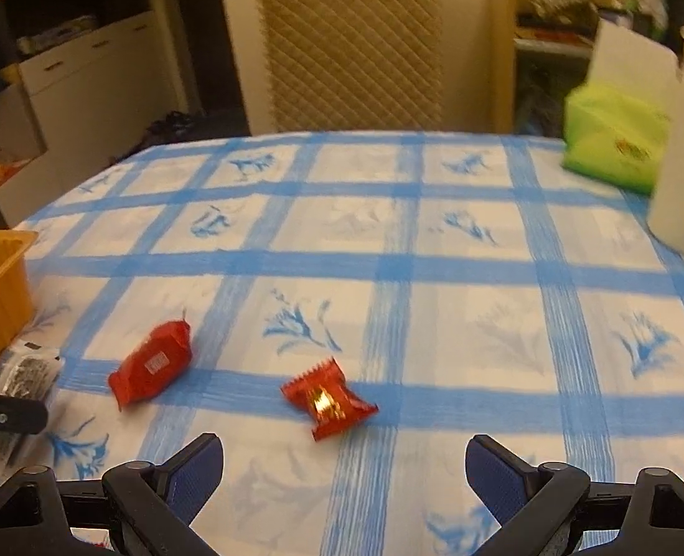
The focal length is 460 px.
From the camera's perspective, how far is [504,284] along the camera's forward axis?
30.1cm

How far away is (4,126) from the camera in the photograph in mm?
1795

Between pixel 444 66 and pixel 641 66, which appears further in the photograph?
pixel 444 66

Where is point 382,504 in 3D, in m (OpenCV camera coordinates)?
(0.019, 0.102, 0.193)

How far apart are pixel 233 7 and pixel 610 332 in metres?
1.338

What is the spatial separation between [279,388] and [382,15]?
98.5 centimetres

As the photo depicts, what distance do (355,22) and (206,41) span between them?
2.316 m

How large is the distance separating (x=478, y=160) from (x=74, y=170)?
7.685 feet

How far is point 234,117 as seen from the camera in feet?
9.801

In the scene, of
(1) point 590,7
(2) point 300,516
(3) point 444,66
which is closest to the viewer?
(2) point 300,516

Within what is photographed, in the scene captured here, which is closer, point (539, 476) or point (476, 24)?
point (539, 476)

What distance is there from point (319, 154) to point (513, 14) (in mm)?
535

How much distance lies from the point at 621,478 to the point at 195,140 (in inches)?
117.38

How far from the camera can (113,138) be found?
241.7 cm

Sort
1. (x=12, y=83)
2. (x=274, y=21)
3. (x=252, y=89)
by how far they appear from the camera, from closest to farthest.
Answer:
(x=274, y=21) < (x=252, y=89) < (x=12, y=83)

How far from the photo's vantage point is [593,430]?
0.678 ft

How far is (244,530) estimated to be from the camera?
18.8 centimetres

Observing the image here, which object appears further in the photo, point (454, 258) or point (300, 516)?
point (454, 258)

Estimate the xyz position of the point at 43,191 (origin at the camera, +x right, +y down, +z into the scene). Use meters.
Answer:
(-1.478, -0.471, 1.951)

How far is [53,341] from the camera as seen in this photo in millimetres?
309

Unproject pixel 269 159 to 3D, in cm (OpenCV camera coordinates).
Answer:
(-7.8, -13.1, 49.5)

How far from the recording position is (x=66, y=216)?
1.566 ft

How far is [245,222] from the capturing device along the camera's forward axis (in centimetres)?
39.7
